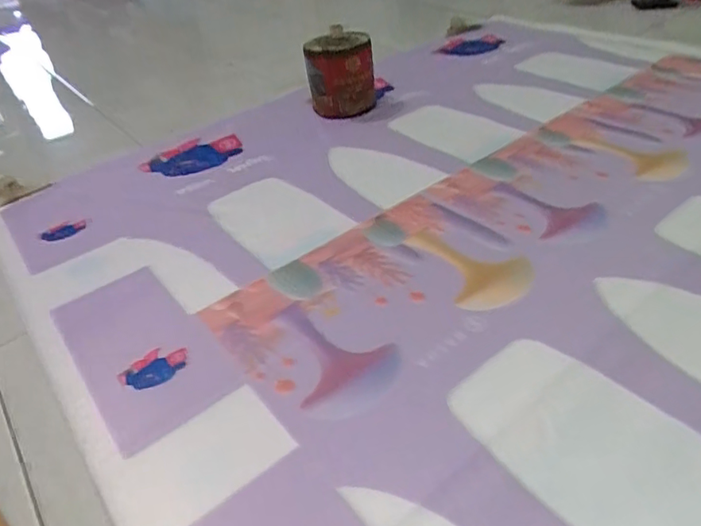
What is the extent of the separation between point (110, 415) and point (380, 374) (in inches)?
12.50

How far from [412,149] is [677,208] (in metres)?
0.463

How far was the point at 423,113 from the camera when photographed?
3.699ft

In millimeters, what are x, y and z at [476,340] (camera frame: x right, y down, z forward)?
(153, 94, 634)

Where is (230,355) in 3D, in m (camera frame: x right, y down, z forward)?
(-0.149, 0.115, 0.648)

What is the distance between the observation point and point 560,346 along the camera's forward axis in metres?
0.589

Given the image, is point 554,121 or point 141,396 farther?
point 554,121

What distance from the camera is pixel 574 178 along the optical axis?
0.914 meters

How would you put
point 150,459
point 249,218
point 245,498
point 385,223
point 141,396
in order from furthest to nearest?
point 249,218 → point 385,223 → point 141,396 → point 150,459 → point 245,498

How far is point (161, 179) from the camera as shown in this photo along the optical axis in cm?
102.4

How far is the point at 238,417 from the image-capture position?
57.9 cm

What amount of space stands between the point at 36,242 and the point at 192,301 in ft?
1.183

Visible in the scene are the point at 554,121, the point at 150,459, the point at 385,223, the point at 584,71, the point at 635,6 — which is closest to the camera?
the point at 150,459

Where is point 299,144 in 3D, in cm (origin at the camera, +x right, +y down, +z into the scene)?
(-11.3, -26.1, 114.4)

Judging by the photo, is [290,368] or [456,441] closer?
[456,441]

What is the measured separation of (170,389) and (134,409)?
0.044 m

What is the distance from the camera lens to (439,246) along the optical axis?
2.546ft

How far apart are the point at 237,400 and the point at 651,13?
169.1cm

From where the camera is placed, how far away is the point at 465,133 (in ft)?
3.429

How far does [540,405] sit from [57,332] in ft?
2.073

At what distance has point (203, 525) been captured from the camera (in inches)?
19.08

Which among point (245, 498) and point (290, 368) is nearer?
point (245, 498)

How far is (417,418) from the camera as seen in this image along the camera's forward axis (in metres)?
0.559
